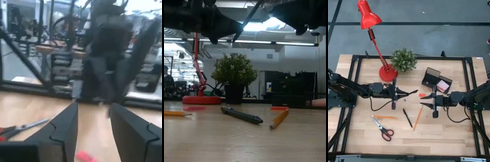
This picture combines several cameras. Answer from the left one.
Report the distance the pink eraser @ x=87, y=158 lies ahead of the fingertips along the gripper's heading.
A: 17 centimetres
B: 9 centimetres
-> A
For the hand to aim right at the pink eraser @ x=87, y=158, up or down according to its camera?
A: down
B: up
-> A
